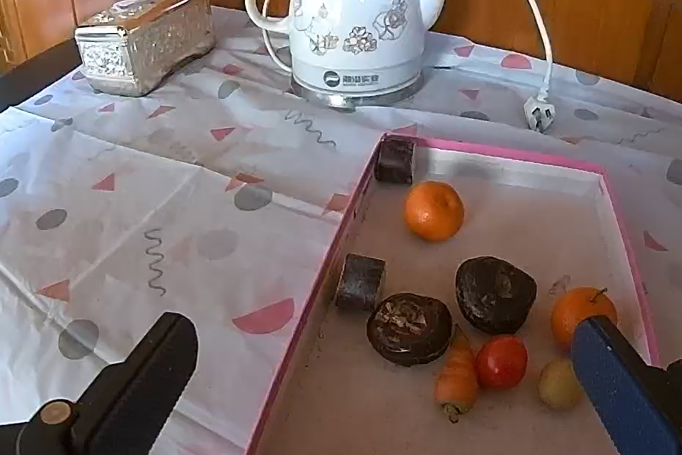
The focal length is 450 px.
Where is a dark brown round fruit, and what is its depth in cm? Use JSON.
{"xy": [409, 329], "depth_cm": 21.9}
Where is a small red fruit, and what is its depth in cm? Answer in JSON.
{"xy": [503, 358], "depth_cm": 20.2}
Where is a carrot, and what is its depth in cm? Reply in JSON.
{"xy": [458, 378], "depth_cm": 19.9}
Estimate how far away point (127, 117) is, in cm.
44.9
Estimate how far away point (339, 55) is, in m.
0.433
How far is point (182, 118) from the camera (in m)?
0.444
